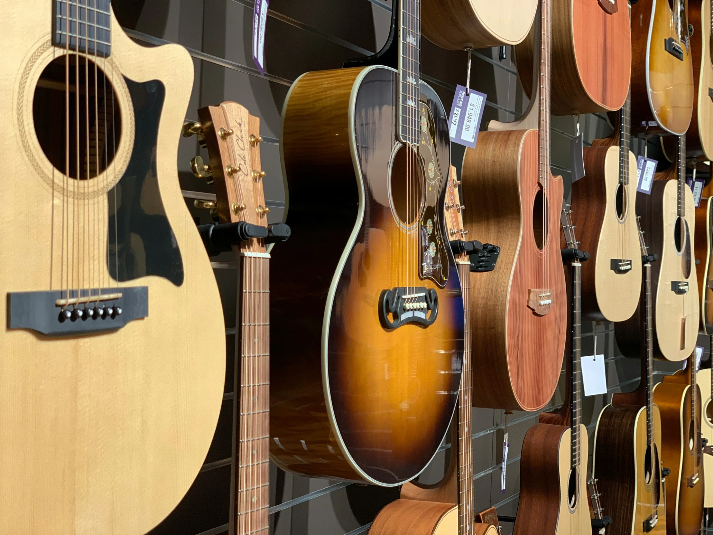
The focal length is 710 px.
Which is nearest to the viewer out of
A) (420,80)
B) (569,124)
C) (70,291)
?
(70,291)

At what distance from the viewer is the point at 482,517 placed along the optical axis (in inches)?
60.7

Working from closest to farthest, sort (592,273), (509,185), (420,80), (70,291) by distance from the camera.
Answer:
(70,291) → (420,80) → (509,185) → (592,273)

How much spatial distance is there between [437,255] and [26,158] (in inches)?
28.7

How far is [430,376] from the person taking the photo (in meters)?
1.18

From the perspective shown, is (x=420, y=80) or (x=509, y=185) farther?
(x=509, y=185)

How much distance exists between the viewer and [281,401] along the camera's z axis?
1.02 metres

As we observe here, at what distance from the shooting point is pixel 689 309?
2645 millimetres

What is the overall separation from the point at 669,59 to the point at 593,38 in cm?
71

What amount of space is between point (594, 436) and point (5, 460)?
210 cm

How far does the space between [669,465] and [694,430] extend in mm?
214

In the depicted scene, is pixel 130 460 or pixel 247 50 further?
pixel 247 50

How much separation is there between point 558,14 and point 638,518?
1.48 m

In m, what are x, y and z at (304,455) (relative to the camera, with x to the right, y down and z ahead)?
(-0.08, 0.27, 1.04)

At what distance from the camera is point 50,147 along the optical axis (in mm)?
768

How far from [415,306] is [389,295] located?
3.1 inches

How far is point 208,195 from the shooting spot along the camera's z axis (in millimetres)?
1228

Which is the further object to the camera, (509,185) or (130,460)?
(509,185)

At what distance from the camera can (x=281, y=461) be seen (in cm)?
108

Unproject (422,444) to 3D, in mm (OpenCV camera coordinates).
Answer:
(108, 290, 1172)

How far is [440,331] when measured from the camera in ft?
4.03

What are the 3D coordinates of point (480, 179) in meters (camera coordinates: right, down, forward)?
(0.27, -0.19, 1.54)

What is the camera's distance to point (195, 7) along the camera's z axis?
3.95 feet
